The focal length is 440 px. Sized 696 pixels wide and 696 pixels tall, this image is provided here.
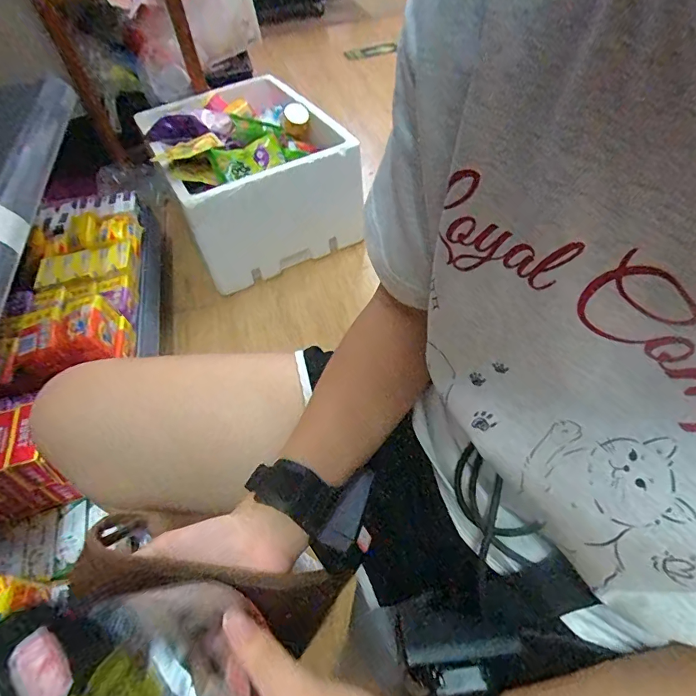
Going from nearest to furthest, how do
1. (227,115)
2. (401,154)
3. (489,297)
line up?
1. (489,297)
2. (401,154)
3. (227,115)

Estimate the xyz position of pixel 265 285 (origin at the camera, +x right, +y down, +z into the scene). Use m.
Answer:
(-0.218, -0.164, 1.163)

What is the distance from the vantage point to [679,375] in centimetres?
18.2

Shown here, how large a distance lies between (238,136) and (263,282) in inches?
15.01

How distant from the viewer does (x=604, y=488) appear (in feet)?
0.663

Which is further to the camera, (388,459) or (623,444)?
(388,459)

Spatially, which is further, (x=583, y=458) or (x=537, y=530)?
(x=537, y=530)

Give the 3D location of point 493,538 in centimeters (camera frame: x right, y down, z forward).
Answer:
(9.3, 12.3, 28.4)

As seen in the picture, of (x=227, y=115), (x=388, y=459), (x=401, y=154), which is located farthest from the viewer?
(x=227, y=115)

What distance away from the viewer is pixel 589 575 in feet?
0.732

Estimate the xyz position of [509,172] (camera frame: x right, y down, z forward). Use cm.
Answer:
(7.6, -8.3, 20.8)

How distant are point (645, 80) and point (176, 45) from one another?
5.221 feet

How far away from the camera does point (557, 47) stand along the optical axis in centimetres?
17.6

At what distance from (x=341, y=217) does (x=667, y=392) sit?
42.20 inches

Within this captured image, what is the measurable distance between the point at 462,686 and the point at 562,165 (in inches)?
10.43

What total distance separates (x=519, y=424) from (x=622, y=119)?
14.9cm

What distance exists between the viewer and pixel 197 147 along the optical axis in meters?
1.045

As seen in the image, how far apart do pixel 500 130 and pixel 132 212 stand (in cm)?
107.7

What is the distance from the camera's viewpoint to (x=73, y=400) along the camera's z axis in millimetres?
403

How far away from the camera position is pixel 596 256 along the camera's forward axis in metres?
0.190

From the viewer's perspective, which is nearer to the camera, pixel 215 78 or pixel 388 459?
pixel 388 459

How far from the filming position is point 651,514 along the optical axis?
185mm

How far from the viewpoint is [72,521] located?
0.593m
